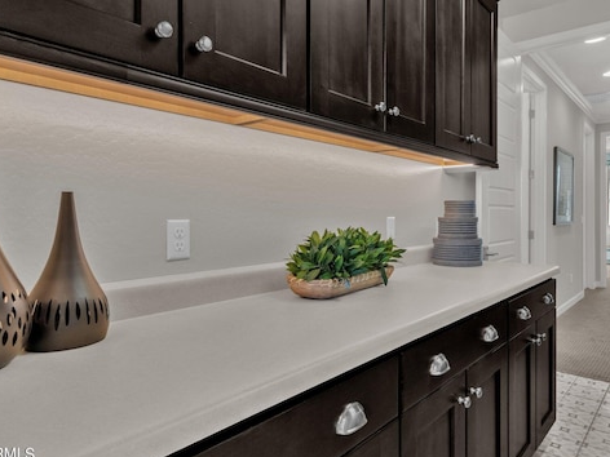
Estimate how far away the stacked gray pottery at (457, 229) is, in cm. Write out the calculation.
Opposite edges: (457, 200), (457, 267)
Real span ≈ 32.8 cm
Span in the image = 267 - 200 = 67 px
Focal length ≈ 430 px
Depth = focal length * real span / span in the image = 430 * 32.8 / 67 = 210.5 cm
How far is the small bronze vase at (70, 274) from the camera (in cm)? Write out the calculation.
Opposite edges: (71, 191), (62, 350)
Real span ≈ 30.3 cm
Span in the image = sqrt((71 - 62)^2 + (350 - 191)^2) = 159 px
Depth = focal length * real span / span in the image = 430 * 30.3 / 159 = 81.9 cm
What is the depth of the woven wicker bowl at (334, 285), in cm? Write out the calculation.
Opposite edges: (286, 280), (393, 272)
Real span ≈ 32.2 cm
Span in the image = sqrt((393 - 286)^2 + (280 - 272)^2) = 107 px
Depth = focal length * real span / span in the image = 430 * 32.2 / 107 = 129.4 cm
